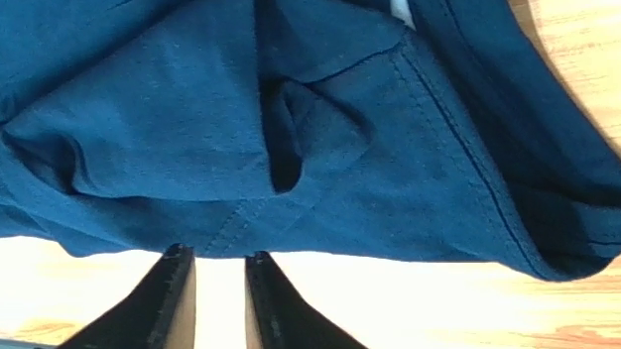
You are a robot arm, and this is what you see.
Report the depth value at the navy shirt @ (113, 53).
216 mm.
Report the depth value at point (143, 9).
206 mm.
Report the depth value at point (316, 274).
321 mm.
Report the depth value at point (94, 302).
449 mm.
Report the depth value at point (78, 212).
264 mm.
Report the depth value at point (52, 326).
529 mm.
